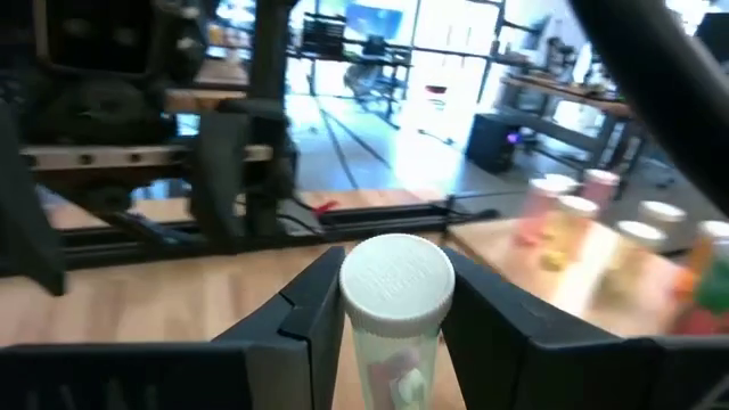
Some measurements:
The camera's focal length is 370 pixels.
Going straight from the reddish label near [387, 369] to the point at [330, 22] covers 4274 millimeters.
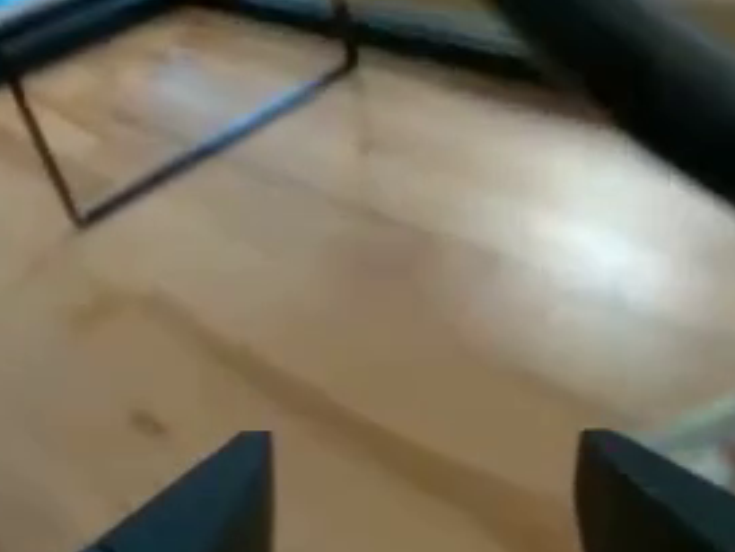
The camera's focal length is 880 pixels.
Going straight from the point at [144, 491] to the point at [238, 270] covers 121 millimeters.
